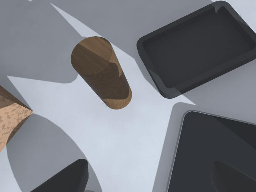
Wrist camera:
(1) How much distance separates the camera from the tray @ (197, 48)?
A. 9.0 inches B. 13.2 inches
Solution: A
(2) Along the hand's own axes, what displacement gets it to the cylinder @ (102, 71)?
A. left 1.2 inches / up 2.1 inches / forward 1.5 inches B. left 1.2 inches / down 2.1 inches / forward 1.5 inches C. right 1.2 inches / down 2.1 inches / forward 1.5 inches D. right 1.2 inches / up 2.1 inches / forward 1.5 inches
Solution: A
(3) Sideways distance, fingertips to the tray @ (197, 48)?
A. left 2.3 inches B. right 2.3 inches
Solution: B
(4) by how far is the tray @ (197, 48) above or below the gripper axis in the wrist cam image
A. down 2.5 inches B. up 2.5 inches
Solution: B
